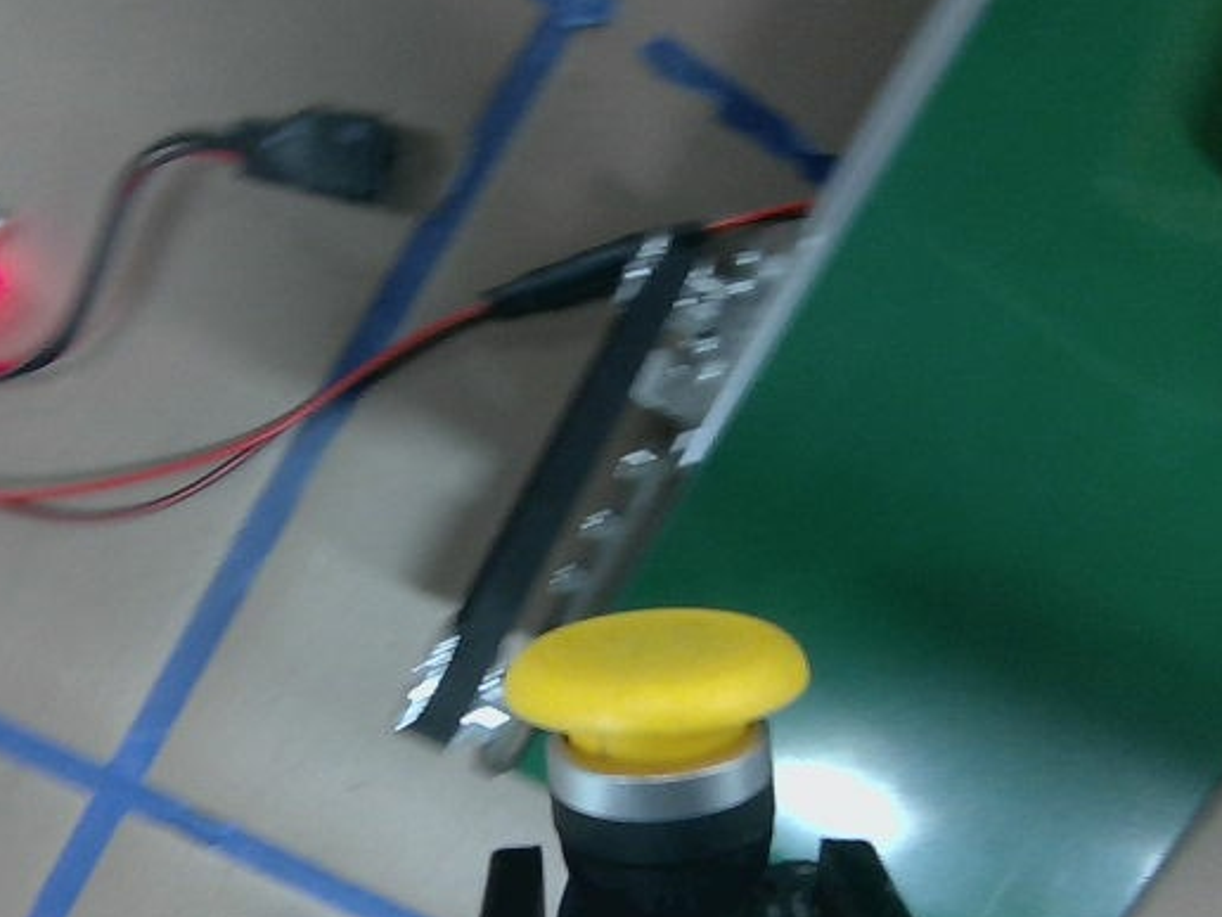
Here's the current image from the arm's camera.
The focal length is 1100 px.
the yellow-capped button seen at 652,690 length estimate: 4.0 cm
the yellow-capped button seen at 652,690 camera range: 14.1 cm
